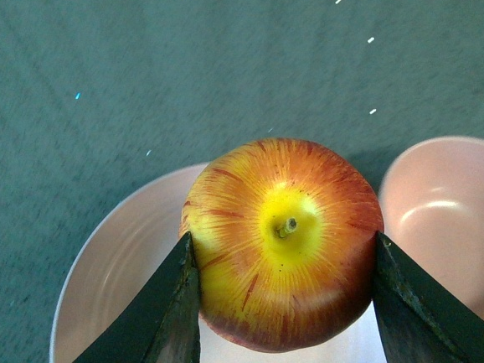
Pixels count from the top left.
Q1. Could you tell me the width of the apple? Report lengths in cm. Round it. Answer in a sentence.
A1. The apple has a width of 5 cm.

Q2. Can you tell me whether the bowl near (446, 191) or the apple is closer to the camera? Answer in a sentence.
A2. Of the two, the bowl near (446, 191) and the apple, the one nearest the camera is the apple.

